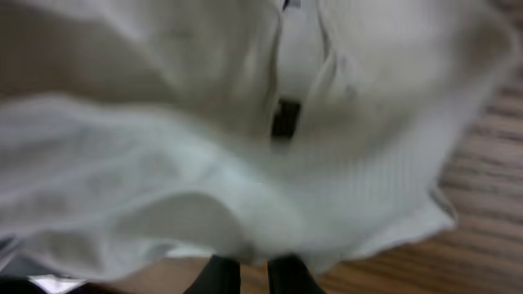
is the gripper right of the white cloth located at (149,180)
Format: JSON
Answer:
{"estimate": true}
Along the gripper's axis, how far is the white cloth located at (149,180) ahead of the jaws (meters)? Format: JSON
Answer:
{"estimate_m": 0.010}
